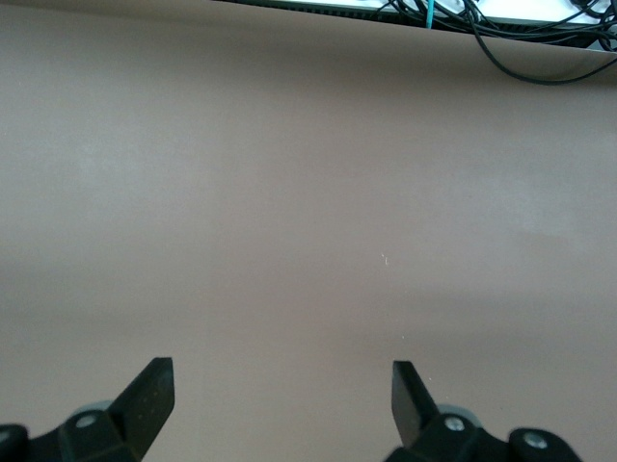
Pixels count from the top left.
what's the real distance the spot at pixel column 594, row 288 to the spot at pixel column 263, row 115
0.583 meters
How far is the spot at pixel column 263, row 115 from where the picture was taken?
0.554 meters
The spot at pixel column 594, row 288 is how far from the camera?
0.584 meters
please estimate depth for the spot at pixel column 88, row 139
0.545 meters
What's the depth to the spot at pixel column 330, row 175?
0.561 meters
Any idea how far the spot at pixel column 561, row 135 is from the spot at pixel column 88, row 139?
0.719 meters
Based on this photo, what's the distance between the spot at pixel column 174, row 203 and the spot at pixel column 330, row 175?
0.235 meters
